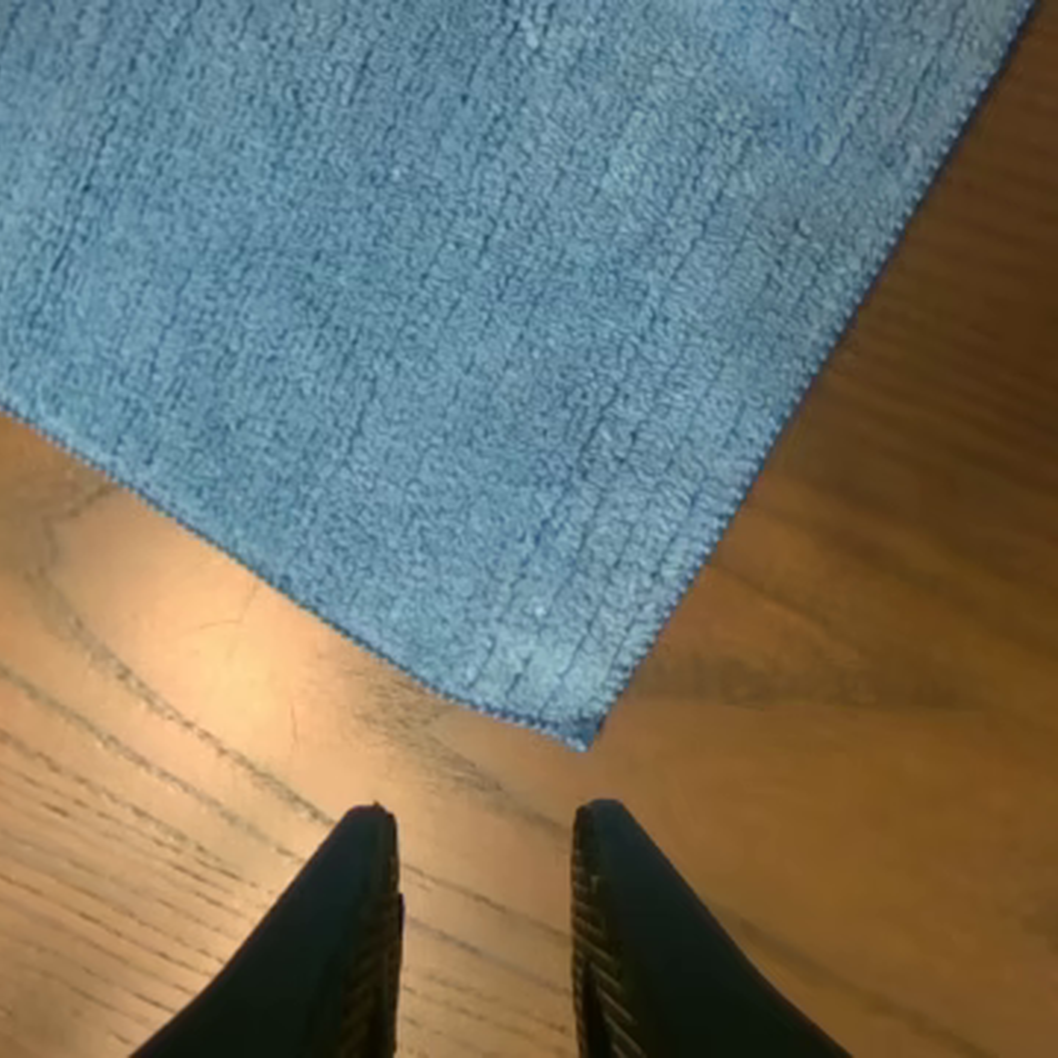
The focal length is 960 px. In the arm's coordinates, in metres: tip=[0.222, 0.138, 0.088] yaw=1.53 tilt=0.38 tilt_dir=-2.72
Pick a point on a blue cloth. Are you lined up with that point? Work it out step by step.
Blue cloth: at (401, 265)
Spot straight below the gripper: (562, 653)
Gap right in the picture ≈ -0.034 m
Gap up in the picture ≈ 0.078 m
Picture right, in the arm's axes = (cos(yaw), sin(yaw)) = (cos(1.53), sin(1.53)) = (0.041, 0.999)
Picture up, in the arm's axes = (-sin(yaw), cos(yaw)) = (-0.999, 0.041)
Move = gap right * picture right + gap up * picture up = -0.034 * (0.041, 0.999) + 0.078 * (-0.999, 0.041) = (-0.079, -0.031) m
Goal = tip + move = (0.222, 0.138) + (-0.079, -0.031) = (0.143, 0.107) m
Distance to move = sqrt((-0.079)^2 + (-0.031)^2) = 0.085 m
Lined up (within 0.02 m)? 0.085 >= 0.02, so no
